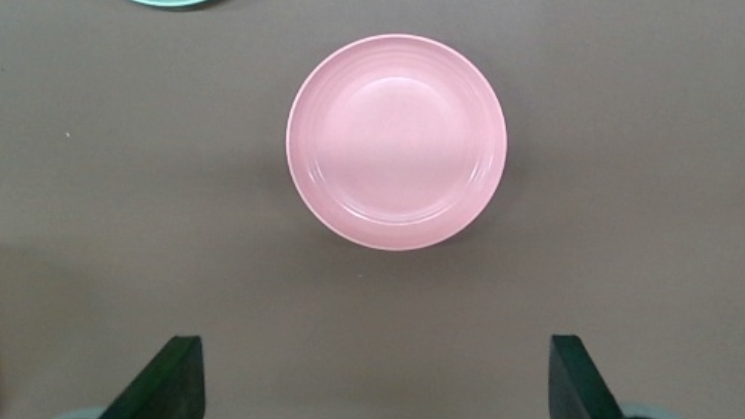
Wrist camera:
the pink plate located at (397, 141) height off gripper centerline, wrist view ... Up by 1.5 centimeters
